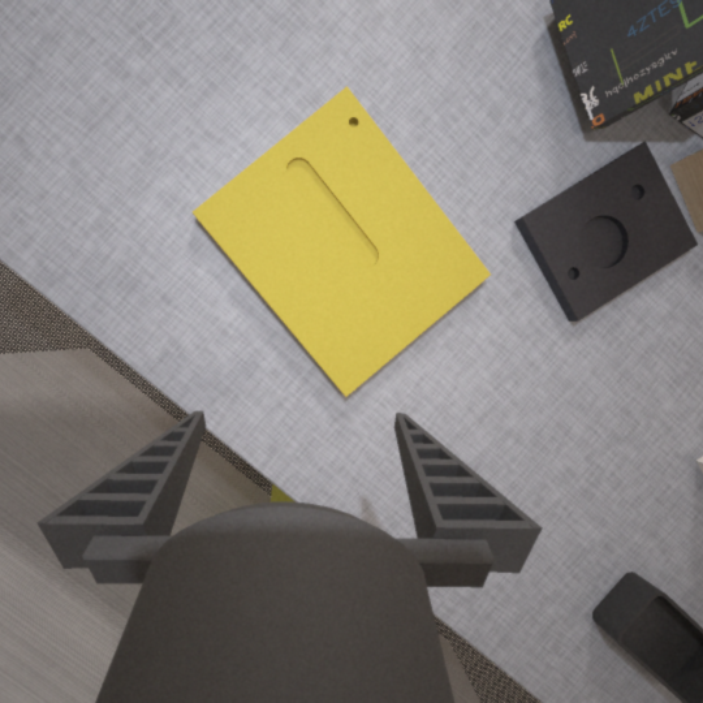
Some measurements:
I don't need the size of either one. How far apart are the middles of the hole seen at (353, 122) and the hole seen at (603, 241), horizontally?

about 22.6 cm

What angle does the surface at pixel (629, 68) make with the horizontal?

about 61 degrees

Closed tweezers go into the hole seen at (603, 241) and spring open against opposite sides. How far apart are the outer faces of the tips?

about 4.4 cm

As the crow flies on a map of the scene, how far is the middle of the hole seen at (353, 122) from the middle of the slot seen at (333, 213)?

about 7.1 cm

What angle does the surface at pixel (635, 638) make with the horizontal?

about 0 degrees

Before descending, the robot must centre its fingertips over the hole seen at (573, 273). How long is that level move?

about 24.3 cm

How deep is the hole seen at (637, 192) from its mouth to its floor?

about 0.4 cm

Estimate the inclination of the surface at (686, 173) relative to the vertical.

about 0 degrees

